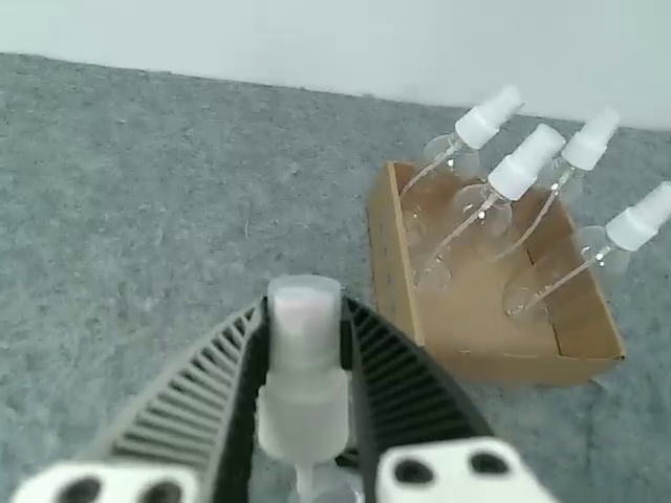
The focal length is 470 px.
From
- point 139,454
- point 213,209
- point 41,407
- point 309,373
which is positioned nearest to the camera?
point 139,454

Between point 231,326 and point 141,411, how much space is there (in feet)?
0.106

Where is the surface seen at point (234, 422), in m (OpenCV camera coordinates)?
(-0.018, 0.030, 0.086)

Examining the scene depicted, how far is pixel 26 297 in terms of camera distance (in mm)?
343

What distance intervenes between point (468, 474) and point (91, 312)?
33.8 cm

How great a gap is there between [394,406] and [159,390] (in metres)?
0.045

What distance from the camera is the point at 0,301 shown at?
337 mm

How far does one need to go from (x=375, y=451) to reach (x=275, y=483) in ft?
0.794

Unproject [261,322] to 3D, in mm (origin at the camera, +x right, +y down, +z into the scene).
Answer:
(-19, 17, 120)

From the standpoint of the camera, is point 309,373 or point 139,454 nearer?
point 139,454

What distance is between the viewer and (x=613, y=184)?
0.594 metres

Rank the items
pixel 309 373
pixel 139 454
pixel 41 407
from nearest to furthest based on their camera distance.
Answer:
pixel 139 454, pixel 309 373, pixel 41 407

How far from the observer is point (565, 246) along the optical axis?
1.294ft

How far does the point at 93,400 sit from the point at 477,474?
0.983 ft

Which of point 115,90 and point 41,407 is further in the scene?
point 115,90

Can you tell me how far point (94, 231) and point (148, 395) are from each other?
346 millimetres

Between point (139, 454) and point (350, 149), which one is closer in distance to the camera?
point (139, 454)

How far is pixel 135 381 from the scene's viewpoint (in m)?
0.317

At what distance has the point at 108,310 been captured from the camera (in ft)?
1.146

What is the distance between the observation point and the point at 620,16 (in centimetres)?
55.0

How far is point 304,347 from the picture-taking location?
0.126 meters

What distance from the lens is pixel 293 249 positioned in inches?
16.77

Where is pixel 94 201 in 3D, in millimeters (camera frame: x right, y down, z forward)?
(-207, -47, 410)
